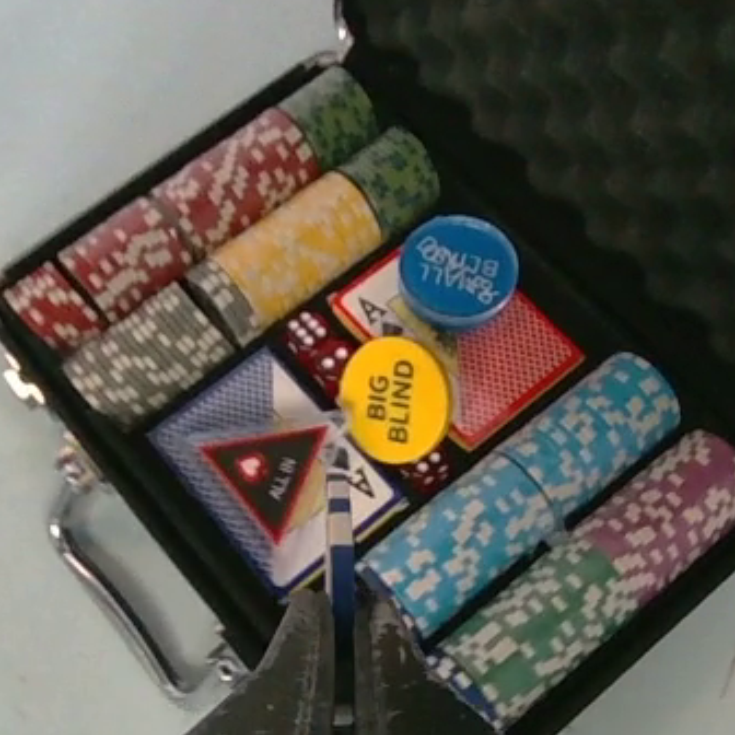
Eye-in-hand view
Query: Ignore everything else; how wide is the blue disc (m)? No need to be exact.
Result: 0.05 m
Query: What's the z-distance of the blue disc from the camera (m)? No need to be exact.
Result: 0.40 m
